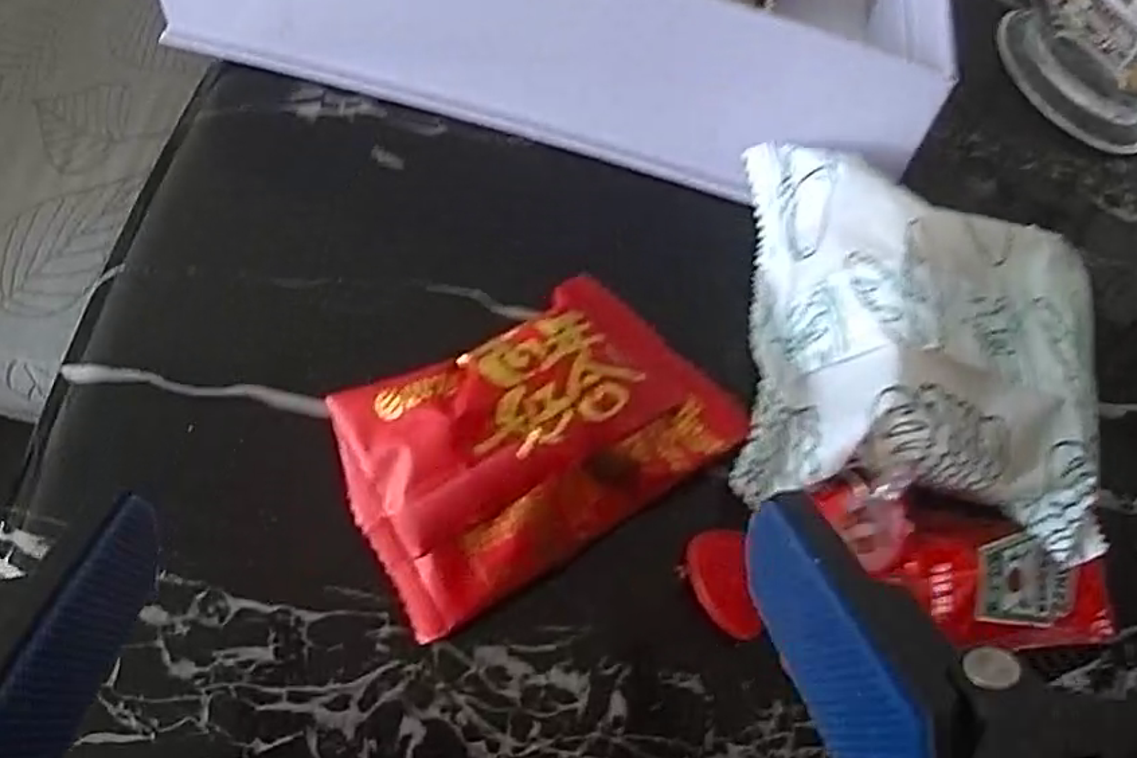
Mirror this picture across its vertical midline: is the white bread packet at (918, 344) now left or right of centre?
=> Left
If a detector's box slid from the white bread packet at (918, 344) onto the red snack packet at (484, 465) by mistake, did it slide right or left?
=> Left
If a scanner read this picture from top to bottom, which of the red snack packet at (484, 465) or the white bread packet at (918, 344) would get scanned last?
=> The red snack packet
